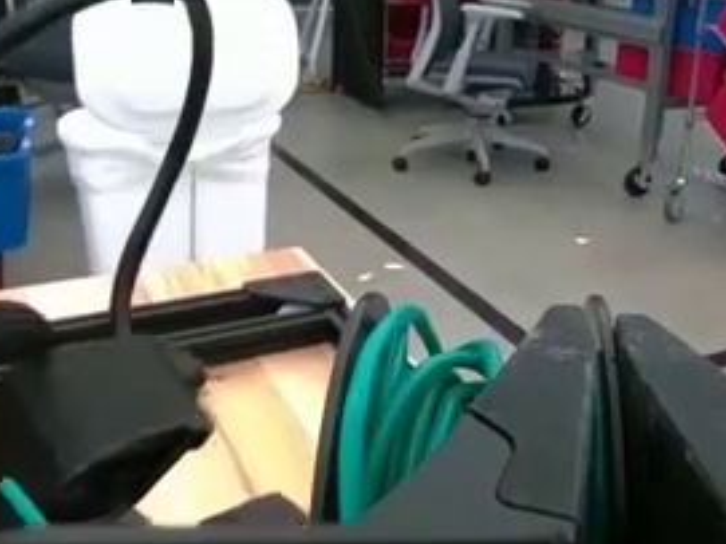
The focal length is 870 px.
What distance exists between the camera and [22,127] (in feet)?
6.696

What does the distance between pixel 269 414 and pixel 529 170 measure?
3184mm

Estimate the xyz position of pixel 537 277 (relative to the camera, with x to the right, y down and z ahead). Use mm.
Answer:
(541, 17, 2633)

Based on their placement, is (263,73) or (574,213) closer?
(263,73)

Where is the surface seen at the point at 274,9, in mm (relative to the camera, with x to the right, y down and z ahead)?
(-174, -535, 1780)

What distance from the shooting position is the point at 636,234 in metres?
2.965

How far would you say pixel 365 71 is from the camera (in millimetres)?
4623

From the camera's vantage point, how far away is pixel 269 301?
0.661 meters

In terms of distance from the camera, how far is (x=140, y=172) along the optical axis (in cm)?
185.7

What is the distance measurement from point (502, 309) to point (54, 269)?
120.4cm

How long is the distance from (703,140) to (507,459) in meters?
3.620

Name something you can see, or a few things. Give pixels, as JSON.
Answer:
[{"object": "teal-green turns", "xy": [397, 392]}]

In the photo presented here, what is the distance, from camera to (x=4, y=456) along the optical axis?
9.35 inches

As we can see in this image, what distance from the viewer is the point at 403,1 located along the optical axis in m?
4.492

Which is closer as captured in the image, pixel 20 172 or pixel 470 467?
pixel 470 467

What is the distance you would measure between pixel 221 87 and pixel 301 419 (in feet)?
4.301

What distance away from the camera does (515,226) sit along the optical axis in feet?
9.907
